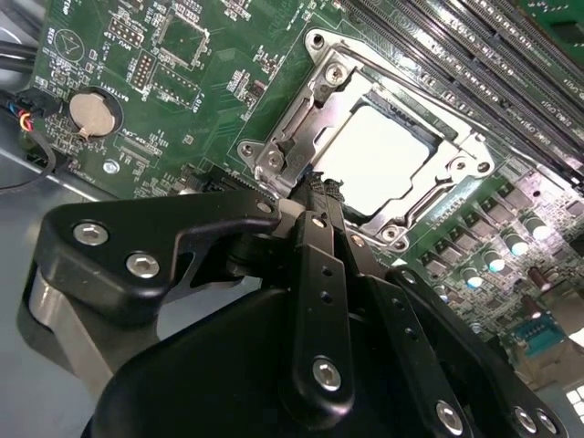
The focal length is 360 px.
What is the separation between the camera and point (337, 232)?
0.421 feet

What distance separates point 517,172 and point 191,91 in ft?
0.499

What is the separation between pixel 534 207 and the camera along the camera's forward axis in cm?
17.5

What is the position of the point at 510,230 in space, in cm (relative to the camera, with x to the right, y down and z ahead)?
(11.2, 0.7, 18.3)

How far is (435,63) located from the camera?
141 mm

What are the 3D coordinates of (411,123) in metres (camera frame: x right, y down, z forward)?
(0.052, -0.040, 0.155)

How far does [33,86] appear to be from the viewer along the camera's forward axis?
159 millimetres

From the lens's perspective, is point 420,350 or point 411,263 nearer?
point 420,350

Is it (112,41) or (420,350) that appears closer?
(420,350)

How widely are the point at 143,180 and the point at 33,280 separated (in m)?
0.117

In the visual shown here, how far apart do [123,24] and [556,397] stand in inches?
11.10

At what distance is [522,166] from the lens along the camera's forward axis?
0.539 ft

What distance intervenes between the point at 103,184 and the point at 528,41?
0.651ft

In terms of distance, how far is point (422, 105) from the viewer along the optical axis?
0.495ft

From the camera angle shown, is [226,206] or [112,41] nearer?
[226,206]

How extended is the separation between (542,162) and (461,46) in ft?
0.219

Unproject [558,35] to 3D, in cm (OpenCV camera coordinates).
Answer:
(9.6, -6.5, 12.8)

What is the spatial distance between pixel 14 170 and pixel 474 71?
207 mm

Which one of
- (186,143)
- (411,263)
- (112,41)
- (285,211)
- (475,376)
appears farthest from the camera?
(411,263)

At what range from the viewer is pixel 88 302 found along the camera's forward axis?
0.220 ft

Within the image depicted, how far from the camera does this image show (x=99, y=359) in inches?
2.44

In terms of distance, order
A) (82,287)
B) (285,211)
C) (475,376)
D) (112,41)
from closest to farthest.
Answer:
(82,287) → (475,376) → (285,211) → (112,41)

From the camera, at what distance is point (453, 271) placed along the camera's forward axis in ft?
0.659
